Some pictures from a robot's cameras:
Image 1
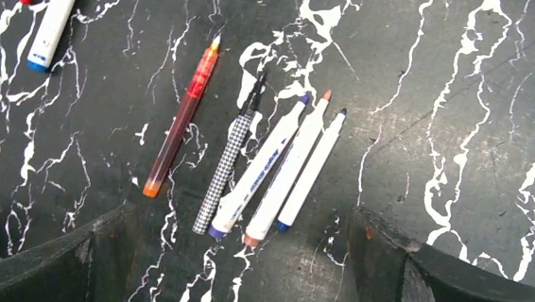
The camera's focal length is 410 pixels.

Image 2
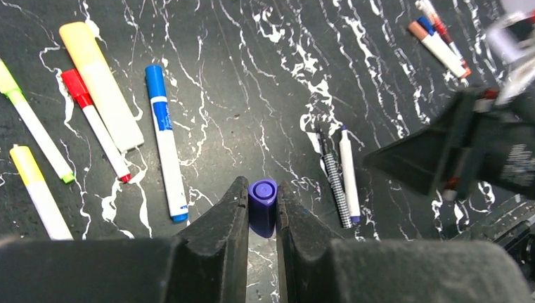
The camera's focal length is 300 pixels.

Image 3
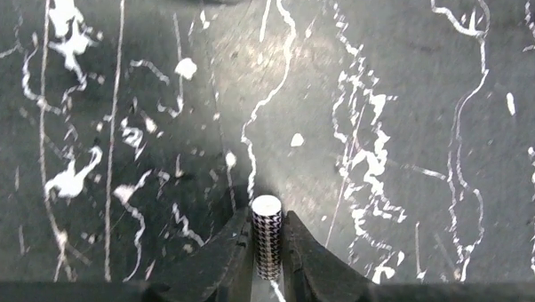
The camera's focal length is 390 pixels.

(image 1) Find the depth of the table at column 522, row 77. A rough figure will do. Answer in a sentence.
The estimated depth of the table at column 522, row 77 from the camera is 24 centimeters.
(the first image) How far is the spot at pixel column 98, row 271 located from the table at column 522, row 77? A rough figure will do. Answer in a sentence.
The real-world distance between the spot at pixel column 98, row 271 and the table at column 522, row 77 is approximately 25 centimeters.
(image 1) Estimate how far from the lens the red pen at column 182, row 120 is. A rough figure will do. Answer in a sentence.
By my estimate, the red pen at column 182, row 120 is 28 centimeters from the camera.
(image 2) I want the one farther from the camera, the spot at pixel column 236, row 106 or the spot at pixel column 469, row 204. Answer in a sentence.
Of the two, the spot at pixel column 236, row 106 and the spot at pixel column 469, row 204, the farther is the spot at pixel column 469, row 204.
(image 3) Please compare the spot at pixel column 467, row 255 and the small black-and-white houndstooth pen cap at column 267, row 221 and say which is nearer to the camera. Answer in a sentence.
Depth-wise, of the spot at pixel column 467, row 255 and the small black-and-white houndstooth pen cap at column 267, row 221, the nearer is the small black-and-white houndstooth pen cap at column 267, row 221.
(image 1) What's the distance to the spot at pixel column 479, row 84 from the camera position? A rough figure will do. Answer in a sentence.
Seen from the camera, the spot at pixel column 479, row 84 lies at a depth of 25 centimeters.
